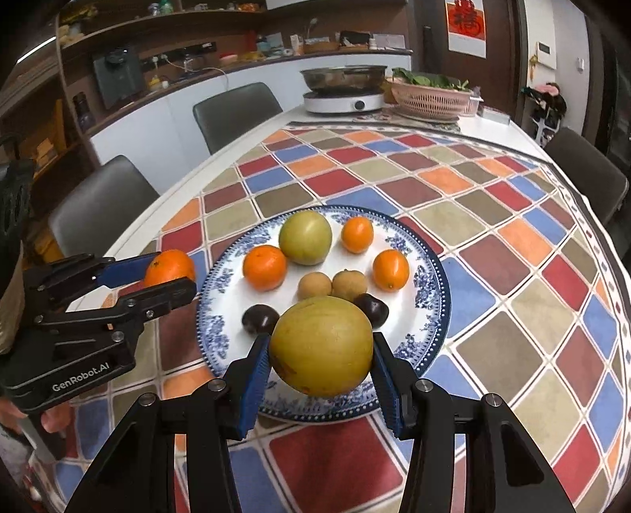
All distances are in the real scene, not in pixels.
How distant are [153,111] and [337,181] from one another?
929 millimetres

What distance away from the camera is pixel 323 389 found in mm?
97

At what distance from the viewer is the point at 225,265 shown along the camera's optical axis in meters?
0.237

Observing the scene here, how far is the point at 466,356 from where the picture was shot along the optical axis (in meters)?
0.150

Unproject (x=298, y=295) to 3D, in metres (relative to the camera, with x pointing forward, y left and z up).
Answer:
(0.199, 0.014, -0.032)

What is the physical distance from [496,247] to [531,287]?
2.41 inches

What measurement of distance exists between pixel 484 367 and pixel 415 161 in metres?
0.333

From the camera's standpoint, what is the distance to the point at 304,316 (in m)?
0.104

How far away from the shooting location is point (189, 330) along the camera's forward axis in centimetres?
20.1

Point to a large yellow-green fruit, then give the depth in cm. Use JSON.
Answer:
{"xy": [322, 345], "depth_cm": 9.6}

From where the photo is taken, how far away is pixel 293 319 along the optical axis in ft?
0.346

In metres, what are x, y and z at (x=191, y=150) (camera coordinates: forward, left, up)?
(0.965, 0.571, 0.499)

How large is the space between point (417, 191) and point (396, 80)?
512mm

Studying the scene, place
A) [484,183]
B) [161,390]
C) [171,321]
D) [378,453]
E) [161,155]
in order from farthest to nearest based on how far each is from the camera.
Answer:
[161,155], [484,183], [171,321], [161,390], [378,453]

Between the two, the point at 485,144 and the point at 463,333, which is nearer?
the point at 463,333

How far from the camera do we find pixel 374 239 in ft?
0.785

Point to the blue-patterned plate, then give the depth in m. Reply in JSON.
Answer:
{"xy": [436, 277], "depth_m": 0.189}

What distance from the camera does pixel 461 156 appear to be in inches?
14.94

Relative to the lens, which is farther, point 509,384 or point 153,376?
point 153,376
